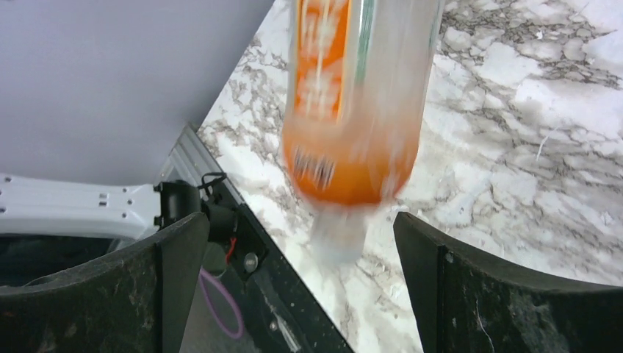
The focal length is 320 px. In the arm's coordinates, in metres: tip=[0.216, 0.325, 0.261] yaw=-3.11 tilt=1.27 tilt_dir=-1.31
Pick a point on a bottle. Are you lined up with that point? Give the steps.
Bottle: at (353, 95)
Going straight down, the gripper lands at: (446, 252)
Gap right in the picture ~ 0.043 m (measured parallel to the ground, though from here the point appears left of the landing spot)
Gap up in the picture ~ 0.039 m
Picture right, in the arm's axes = (cos(yaw), sin(yaw)) = (cos(-3.11), sin(-3.11)) = (-1.000, -0.032)
Picture up, in the arm's axes = (-sin(yaw), cos(yaw)) = (0.032, -1.000)
Move = gap right * picture right + gap up * picture up = 0.043 * (-1.000, -0.032) + 0.039 * (0.032, -1.000) = (-0.042, -0.040) m
Target = tip + move = (0.216, 0.325) + (-0.042, -0.040) = (0.174, 0.285) m
Distance to move = sqrt((-0.042)**2 + (-0.040)**2) = 0.058 m
Lined up (within 0.02 m)? 0.058 >= 0.02, so no
